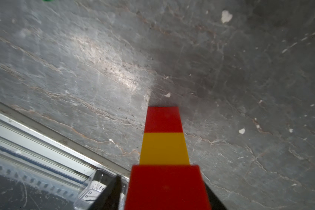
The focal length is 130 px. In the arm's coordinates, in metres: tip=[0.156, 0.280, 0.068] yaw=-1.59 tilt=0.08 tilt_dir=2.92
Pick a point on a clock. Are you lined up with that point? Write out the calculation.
Clock: pixel (92, 191)
Spot straight below the gripper: (161, 129)
Gap right in the picture ≈ -0.098 m
Gap up in the picture ≈ -0.093 m
Picture right, in the arm's axes = (cos(yaw), sin(yaw)) = (cos(-1.59), sin(-1.59)) = (-0.019, -1.000)
Picture up, in the arm's axes = (-sin(yaw), cos(yaw)) = (1.000, -0.019)
Move = gap right * picture right + gap up * picture up = -0.098 * (-0.019, -1.000) + (-0.093) * (1.000, -0.019) = (-0.091, 0.100) m
New position = tip + move = (0.156, 0.280) + (-0.091, 0.100) = (0.065, 0.380) m
Length of the move = sqrt((-0.091)^2 + 0.100^2) = 0.135 m
Lined up (within 0.02 m)? 0.135 >= 0.02, so no
